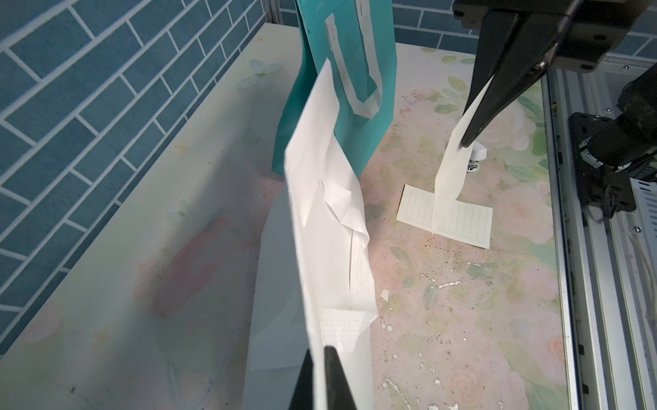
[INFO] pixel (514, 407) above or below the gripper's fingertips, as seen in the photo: below
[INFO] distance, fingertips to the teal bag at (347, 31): 285 millimeters
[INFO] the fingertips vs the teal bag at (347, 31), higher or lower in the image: lower
